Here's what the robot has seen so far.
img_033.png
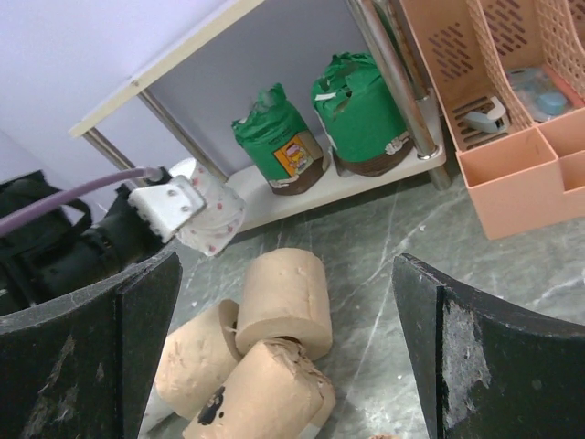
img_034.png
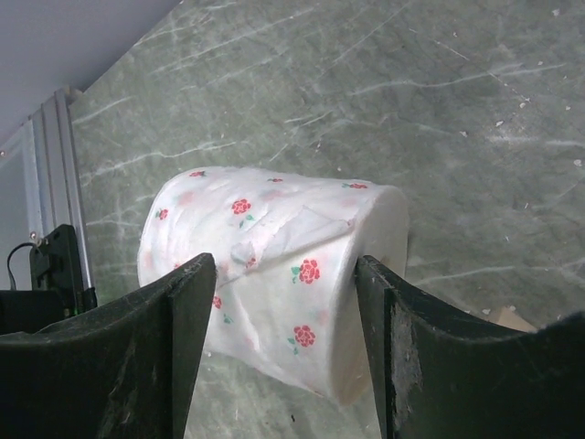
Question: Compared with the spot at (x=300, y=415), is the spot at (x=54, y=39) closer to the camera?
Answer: no

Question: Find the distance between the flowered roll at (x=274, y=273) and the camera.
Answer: The depth is 0.147m.

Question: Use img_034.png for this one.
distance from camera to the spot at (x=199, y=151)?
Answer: The depth is 0.328m.

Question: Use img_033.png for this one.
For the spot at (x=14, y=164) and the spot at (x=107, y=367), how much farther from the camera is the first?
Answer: Roughly 0.733m.

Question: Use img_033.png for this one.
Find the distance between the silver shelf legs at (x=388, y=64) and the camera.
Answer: Depth: 0.408m.

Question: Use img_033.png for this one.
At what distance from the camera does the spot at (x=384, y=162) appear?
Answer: About 0.502m.

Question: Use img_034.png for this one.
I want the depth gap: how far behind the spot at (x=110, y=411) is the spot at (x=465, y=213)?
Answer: Around 0.146m deeper.

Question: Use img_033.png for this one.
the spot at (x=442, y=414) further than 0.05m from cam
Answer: yes

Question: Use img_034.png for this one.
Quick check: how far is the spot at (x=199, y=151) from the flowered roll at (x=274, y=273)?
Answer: About 0.215m apart.

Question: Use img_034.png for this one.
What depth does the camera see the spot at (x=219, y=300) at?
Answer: Maybe 0.164m.

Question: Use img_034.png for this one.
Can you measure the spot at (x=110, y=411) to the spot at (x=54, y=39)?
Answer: approx 0.469m

